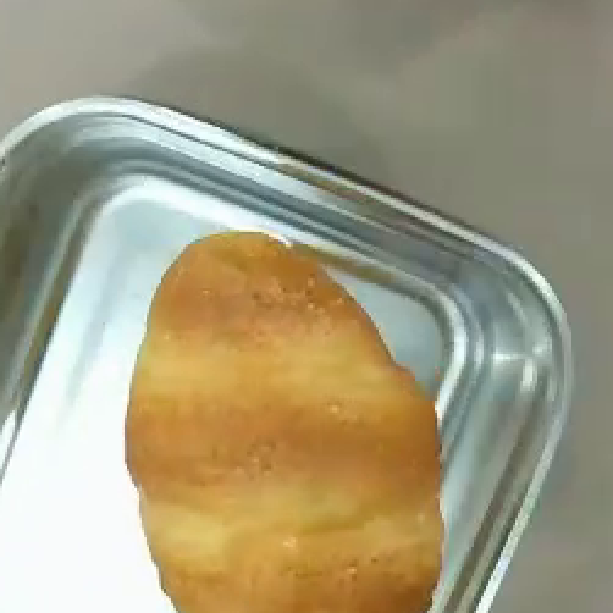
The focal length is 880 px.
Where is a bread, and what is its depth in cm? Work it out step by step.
Location: (282, 438)
Edges: (160, 569), (439, 497)
Size in the image = sqrt((439 - 160)^2 + (569 - 497)^2) = 288 px
Real size: about 3.7 cm
Distance = focal length * real size / size in the image = 880 * 3.7 / 288 = 11.3 cm
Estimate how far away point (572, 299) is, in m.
0.229
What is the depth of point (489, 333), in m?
0.203
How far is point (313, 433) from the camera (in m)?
0.105
